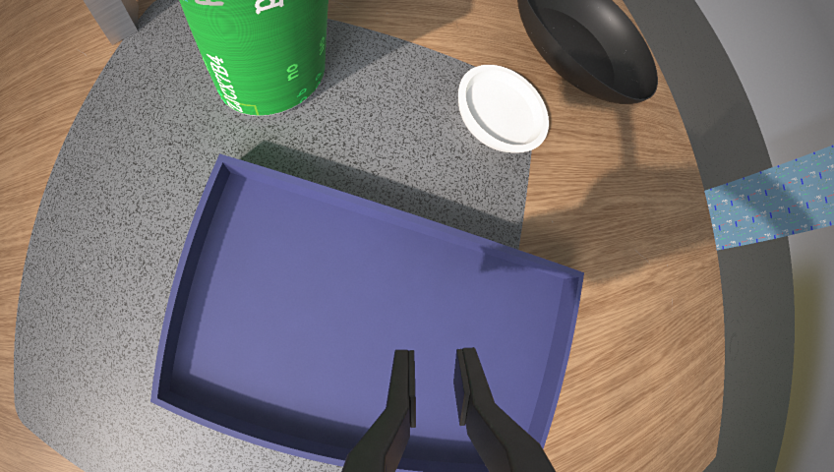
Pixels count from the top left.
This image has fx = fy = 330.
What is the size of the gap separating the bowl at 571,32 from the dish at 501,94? About 1 in
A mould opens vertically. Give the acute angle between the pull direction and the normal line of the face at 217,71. About 89°
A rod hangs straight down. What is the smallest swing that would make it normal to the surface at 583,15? About 42°
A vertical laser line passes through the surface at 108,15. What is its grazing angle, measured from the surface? About 0°
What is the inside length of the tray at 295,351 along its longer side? About 9 in
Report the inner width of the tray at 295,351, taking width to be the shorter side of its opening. About 5 in
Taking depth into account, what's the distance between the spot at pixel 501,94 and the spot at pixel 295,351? About 9 in
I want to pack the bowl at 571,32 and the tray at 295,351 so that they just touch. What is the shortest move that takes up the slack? About 6 in
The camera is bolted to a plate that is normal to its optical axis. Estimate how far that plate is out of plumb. About 72°
